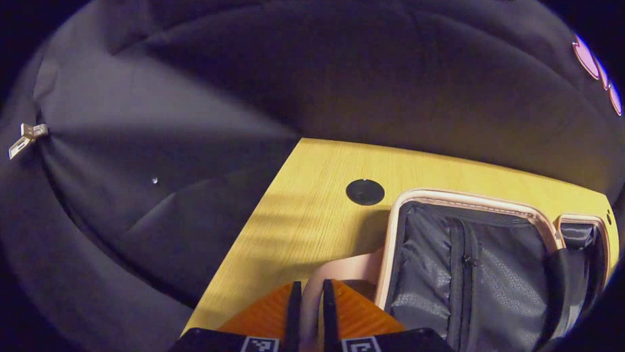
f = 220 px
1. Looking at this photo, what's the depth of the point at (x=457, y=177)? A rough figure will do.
approx. 13 in
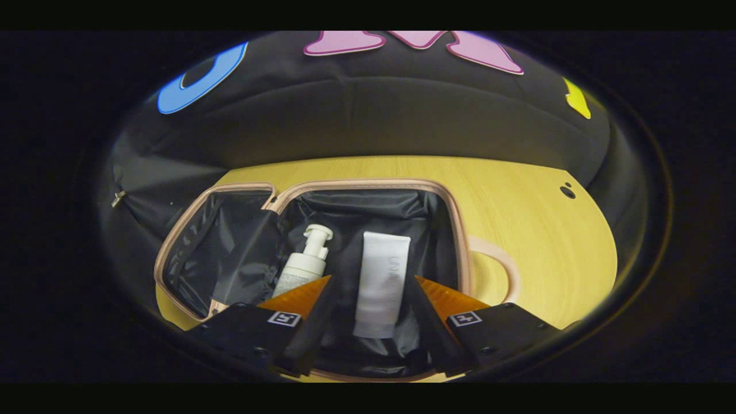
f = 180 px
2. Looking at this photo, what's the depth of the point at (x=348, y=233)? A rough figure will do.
approx. 9 in
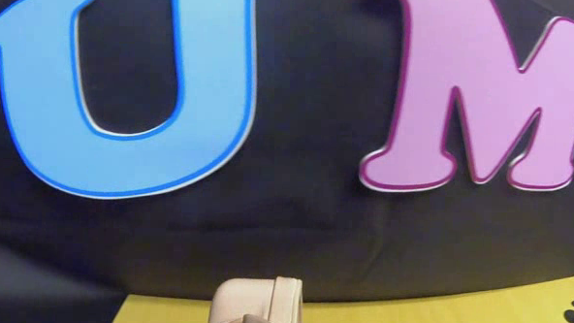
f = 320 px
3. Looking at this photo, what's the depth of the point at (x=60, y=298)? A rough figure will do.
approx. 19 in
